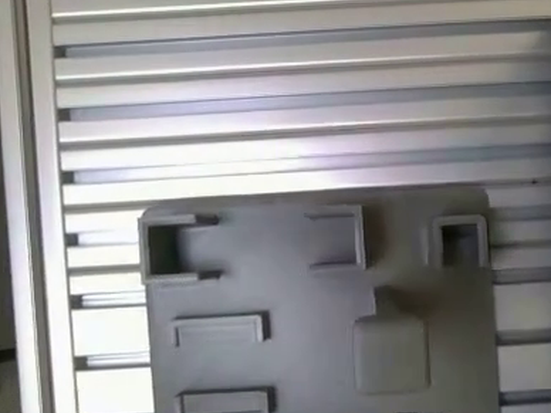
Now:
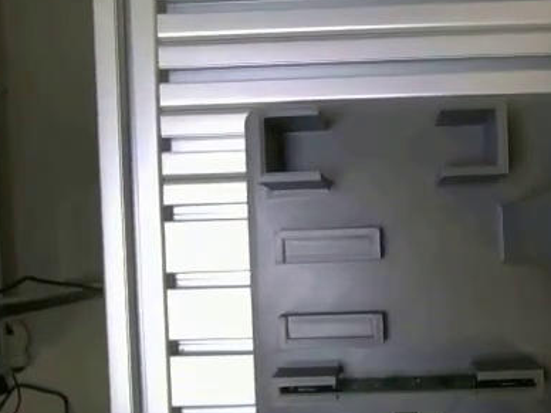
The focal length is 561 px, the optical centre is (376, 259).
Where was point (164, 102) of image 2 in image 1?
[67, 202]
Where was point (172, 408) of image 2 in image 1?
out of view
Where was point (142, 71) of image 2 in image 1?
[47, 175]
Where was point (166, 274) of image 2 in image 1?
[75, 357]
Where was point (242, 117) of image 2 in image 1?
[139, 213]
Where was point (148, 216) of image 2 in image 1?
[57, 304]
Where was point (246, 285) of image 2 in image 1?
[149, 365]
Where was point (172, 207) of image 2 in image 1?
[79, 296]
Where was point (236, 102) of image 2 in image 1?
[134, 200]
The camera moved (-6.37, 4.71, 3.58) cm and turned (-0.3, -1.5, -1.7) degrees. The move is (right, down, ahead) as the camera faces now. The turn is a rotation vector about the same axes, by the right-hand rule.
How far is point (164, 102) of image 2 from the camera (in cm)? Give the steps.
Same point in image 1: (67, 202)
Lens distortion: small
Without the rotation = (67, 202) rotated by (0.3, 1.5, 1.7) degrees = (88, 191)
Parallax in y = 191 - 102 = 89 px
Pixels from centre = 191 - 259 = -68 px
Depth = (focal length · move down - pixels from centre · move ahead) / parallax = (561 · 4.71 - (-68) · 3.58) / 89 = (2642.31 - (-243.44)) / 89 = 2885.75 / 89 = 32.4 cm
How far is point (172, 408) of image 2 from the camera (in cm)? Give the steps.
Same point in image 1: out of view, so can't triangulate
Estimated depth ≈ 33.2 cm
